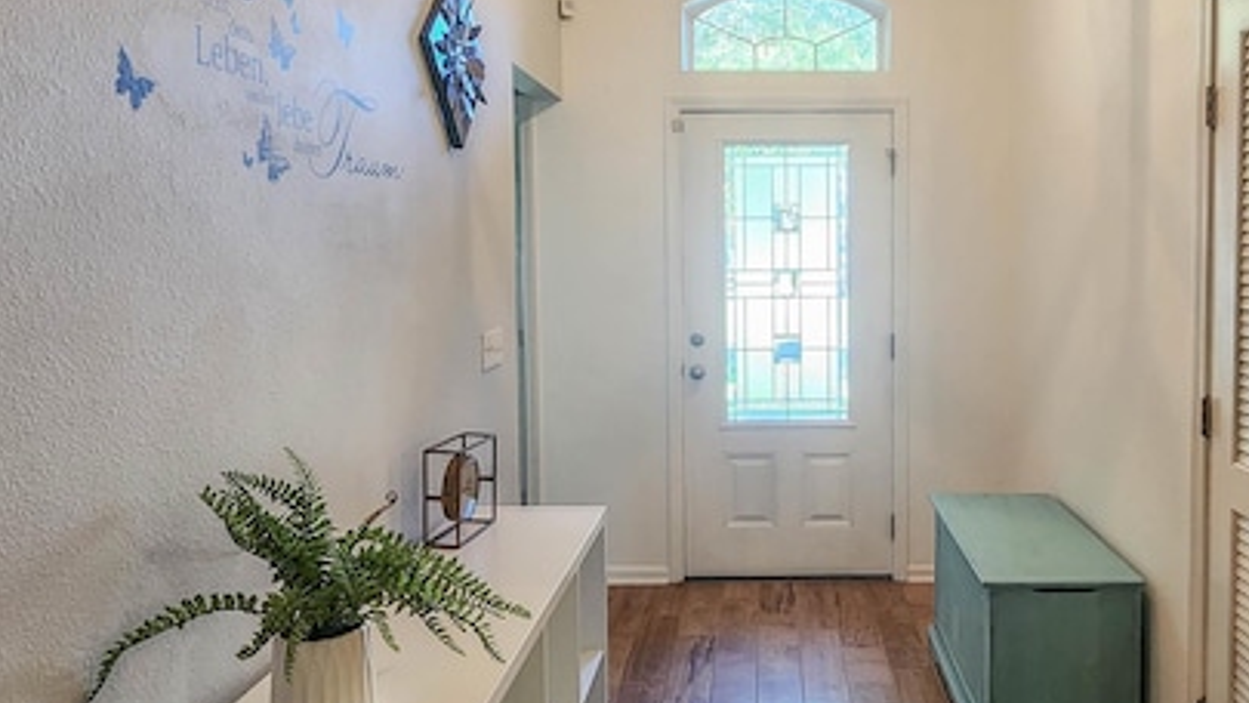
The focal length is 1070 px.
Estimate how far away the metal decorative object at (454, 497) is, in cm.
250.8
